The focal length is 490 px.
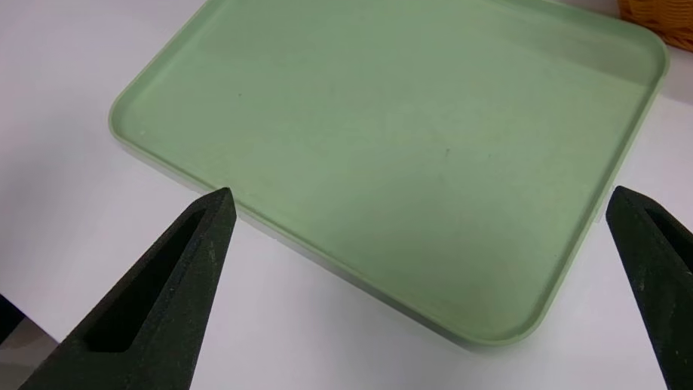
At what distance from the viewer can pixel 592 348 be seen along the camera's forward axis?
10.73 inches

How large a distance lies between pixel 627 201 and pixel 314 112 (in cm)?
31.3

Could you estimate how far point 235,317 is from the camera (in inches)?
13.05

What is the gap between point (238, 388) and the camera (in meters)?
0.309

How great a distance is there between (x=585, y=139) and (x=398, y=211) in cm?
14.1

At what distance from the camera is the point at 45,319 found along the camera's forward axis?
36.4 centimetres

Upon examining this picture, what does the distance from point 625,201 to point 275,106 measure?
33.4 cm

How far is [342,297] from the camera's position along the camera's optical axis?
1.055 feet

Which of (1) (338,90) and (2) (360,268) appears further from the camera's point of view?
(1) (338,90)

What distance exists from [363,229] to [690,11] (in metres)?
0.263

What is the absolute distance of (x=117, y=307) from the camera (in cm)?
8.5

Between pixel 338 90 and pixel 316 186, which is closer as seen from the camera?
pixel 316 186

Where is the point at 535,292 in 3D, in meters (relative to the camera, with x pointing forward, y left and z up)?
(0.294, -0.118, -0.061)

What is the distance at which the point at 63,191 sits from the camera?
0.418m

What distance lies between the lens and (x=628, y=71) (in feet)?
1.160

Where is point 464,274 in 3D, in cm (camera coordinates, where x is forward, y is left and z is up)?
(30.9, -7.6, -5.2)

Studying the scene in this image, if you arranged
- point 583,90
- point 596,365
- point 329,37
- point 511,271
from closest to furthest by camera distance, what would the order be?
point 596,365, point 511,271, point 583,90, point 329,37

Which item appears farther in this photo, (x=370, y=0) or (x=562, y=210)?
(x=370, y=0)

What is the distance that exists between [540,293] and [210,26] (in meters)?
0.372

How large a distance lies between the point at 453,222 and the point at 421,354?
9.0 centimetres

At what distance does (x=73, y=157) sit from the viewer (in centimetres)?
43.3

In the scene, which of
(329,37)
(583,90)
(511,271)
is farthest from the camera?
(329,37)

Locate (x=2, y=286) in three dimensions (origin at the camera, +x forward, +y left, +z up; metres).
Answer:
(0.386, 0.263, -0.071)
